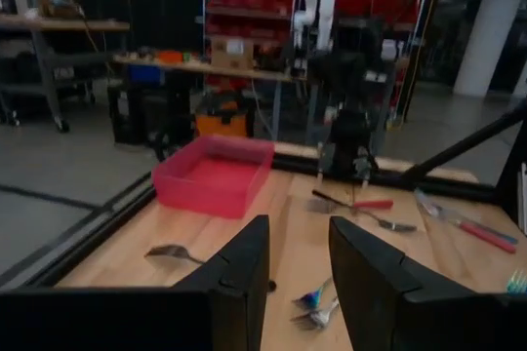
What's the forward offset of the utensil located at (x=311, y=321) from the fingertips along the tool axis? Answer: Roughly 21.4 centimetres.
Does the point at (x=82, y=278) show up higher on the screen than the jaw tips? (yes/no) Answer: No.
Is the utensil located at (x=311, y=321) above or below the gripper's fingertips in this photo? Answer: Below.
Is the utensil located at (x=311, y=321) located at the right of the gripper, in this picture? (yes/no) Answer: yes
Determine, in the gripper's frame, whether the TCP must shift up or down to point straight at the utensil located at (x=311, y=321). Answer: Down.
